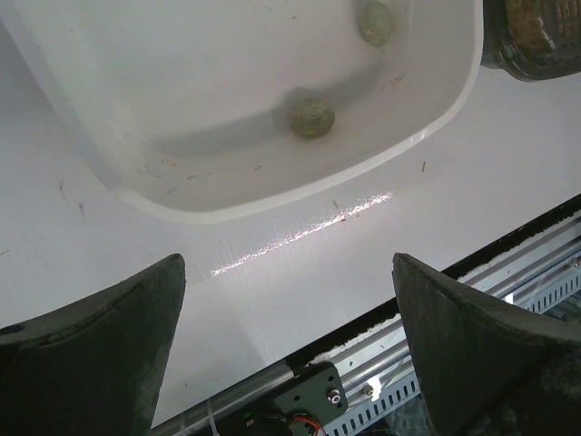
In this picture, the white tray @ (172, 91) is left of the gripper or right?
left
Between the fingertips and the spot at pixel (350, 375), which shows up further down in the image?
the spot at pixel (350, 375)
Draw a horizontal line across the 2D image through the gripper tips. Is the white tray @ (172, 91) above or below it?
above
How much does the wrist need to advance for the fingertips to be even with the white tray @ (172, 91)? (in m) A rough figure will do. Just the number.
0.15
